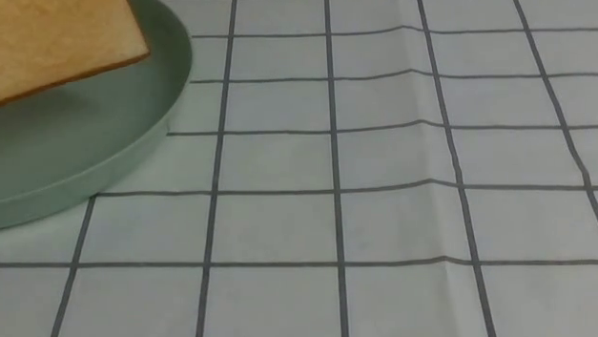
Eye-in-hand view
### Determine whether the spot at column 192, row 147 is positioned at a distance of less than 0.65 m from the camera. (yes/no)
Yes.

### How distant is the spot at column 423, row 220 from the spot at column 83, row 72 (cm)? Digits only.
14.1

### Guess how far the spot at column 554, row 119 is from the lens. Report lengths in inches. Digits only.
14.2

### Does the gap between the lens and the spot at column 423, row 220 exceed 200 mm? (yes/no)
Yes.

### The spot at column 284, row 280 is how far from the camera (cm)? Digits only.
29.4

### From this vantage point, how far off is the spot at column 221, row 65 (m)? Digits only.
0.401

